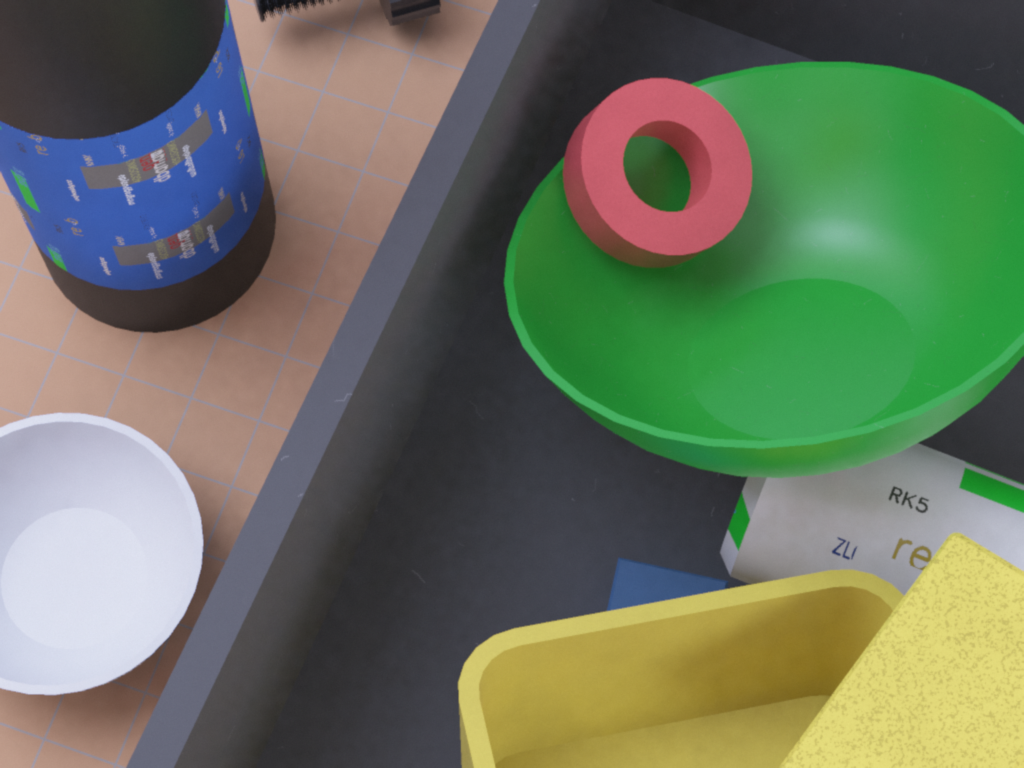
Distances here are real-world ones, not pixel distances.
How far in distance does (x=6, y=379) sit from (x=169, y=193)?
131 millimetres

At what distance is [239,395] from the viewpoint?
2.703ft

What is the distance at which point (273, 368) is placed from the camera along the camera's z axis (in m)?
0.828

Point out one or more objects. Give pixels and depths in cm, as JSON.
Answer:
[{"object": "bowl", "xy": [802, 283], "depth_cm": 78.9}]

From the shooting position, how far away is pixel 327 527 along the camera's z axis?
0.736 metres

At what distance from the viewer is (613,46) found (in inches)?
34.28

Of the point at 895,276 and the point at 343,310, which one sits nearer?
the point at 895,276

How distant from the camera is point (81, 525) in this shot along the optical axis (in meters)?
0.802

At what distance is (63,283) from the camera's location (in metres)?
0.819

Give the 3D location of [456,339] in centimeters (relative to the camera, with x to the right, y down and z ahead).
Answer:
(-2.0, -1.6, 82.8)

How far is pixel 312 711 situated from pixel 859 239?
249 millimetres

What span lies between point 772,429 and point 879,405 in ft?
0.117

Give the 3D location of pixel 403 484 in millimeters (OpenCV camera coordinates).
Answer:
(-39, 36, 808)

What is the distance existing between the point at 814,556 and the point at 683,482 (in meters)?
0.079

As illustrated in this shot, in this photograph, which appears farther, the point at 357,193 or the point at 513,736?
the point at 357,193

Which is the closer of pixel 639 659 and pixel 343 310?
pixel 639 659

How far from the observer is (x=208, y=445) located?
81.7 cm

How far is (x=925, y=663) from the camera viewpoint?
2.204 ft
